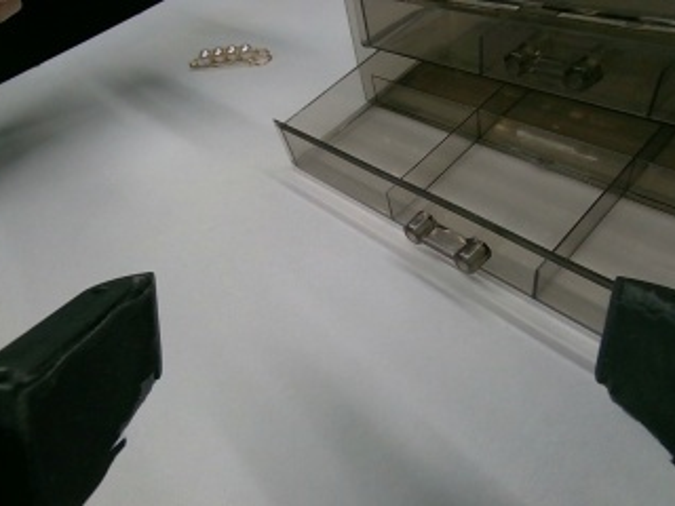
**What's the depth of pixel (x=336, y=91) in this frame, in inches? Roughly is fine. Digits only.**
10

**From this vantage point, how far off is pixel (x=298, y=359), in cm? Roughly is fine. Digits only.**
18

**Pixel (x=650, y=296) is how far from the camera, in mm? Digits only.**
77

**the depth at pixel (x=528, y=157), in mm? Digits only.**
213

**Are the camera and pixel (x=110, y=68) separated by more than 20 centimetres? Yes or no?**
Yes

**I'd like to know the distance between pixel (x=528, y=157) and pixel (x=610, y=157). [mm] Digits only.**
35

